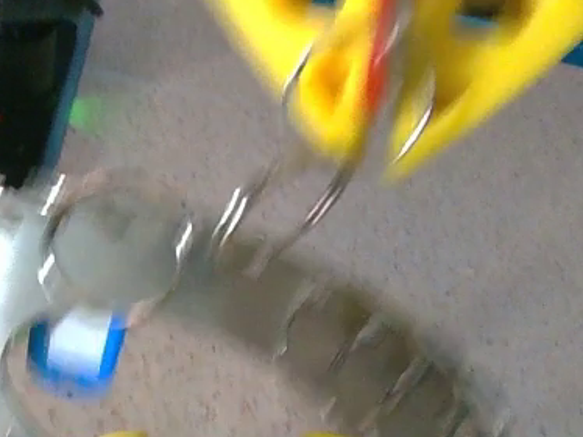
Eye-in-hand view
Point (114, 152) is how far from the camera? (Unit: centimetres) Tell me briefly. The depth of point (114, 152) is 42.2 centimetres.
need distance point (217, 409) to point (410, 262)
(Unit: centimetres) Tell me briefly. In the real scene, point (217, 409) and point (410, 262) are separated by 18.7 centimetres, point to point.
distance camera point (410, 262)
(Unit: centimetres) Tell me briefly. Point (410, 262) has a depth from the camera of 44.4 centimetres.
